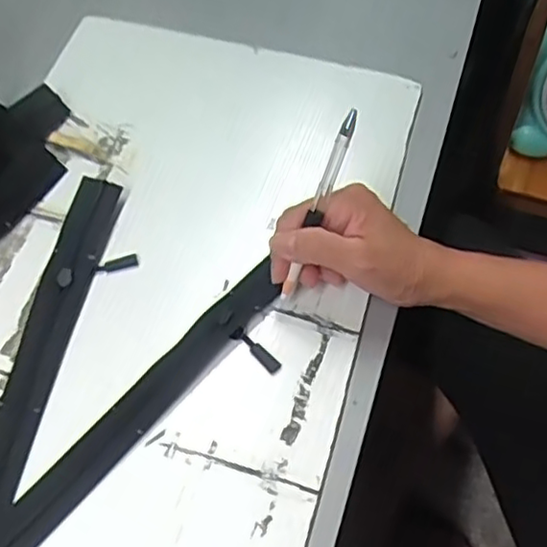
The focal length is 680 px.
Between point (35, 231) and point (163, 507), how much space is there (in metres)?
0.229

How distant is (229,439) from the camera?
436 mm

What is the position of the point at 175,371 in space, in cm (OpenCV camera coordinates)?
(-6.6, 6.6, 45.6)

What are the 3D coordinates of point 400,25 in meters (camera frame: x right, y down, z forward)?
(0.166, -0.323, 0.887)

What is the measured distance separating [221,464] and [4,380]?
0.518ft

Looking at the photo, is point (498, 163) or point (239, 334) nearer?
point (239, 334)

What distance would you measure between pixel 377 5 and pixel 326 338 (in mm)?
570

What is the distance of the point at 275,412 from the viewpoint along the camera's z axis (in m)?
0.444

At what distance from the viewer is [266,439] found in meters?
0.435

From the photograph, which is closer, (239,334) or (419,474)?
(239,334)

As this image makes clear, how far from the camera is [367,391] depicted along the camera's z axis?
458 mm

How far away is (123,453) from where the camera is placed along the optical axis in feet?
1.423

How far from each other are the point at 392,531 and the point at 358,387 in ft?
2.285

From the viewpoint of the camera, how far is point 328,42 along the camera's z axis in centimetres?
103.6

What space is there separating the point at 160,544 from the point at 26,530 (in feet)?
0.269

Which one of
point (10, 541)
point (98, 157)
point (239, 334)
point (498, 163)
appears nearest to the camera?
point (10, 541)

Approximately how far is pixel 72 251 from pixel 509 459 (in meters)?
0.393

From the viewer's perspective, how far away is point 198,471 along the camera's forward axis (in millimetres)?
427

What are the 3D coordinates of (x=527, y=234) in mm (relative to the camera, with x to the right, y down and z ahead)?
(380, -58, 1001)

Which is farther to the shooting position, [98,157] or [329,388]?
[98,157]

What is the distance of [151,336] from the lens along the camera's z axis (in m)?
0.483

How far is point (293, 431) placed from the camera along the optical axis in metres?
0.437

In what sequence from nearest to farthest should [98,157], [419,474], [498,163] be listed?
1. [98,157]
2. [498,163]
3. [419,474]
